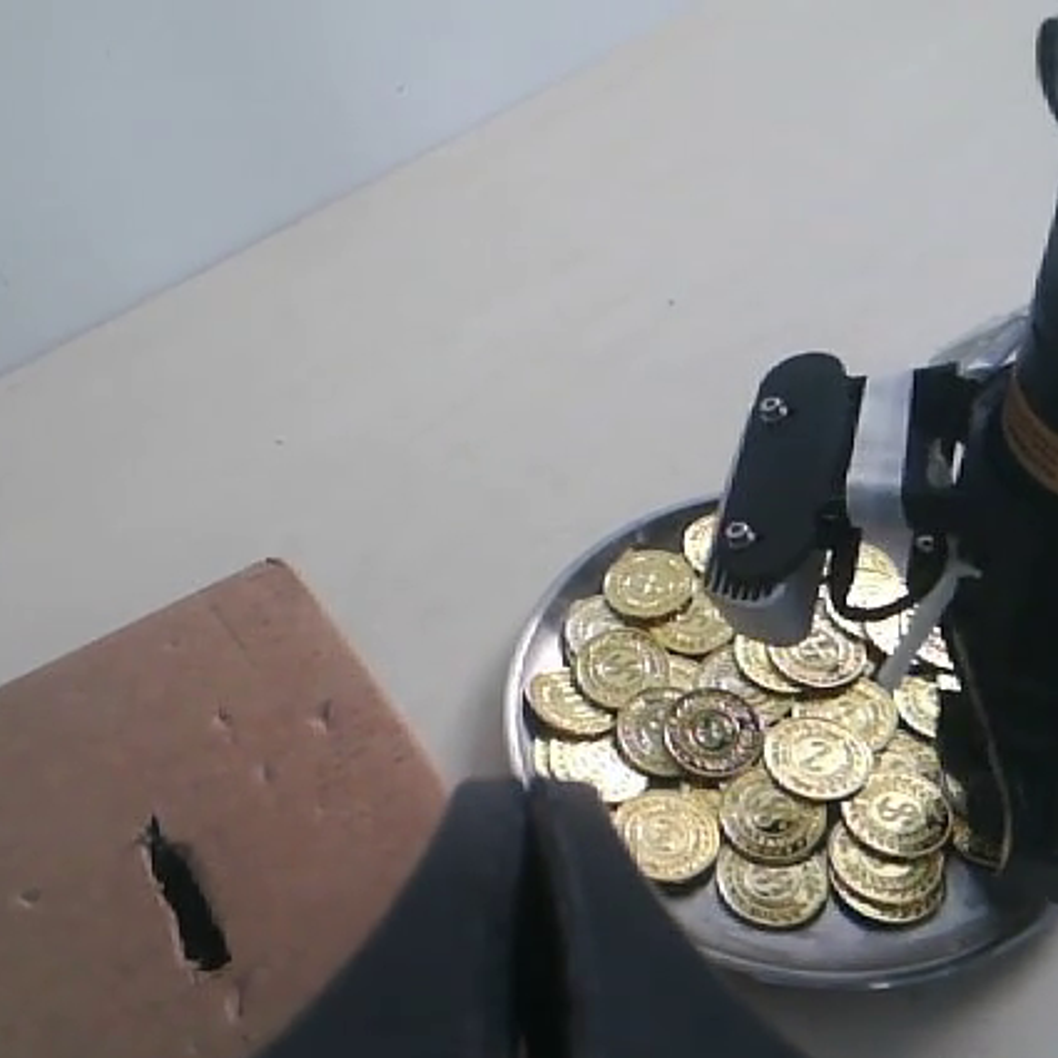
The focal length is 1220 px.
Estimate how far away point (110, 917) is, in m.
0.283
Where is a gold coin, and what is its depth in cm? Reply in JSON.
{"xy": [815, 758], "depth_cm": 41.2}
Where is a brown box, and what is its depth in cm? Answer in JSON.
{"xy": [58, 1019], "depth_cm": 26.7}
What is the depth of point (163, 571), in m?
0.519
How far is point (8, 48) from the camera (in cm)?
56.3
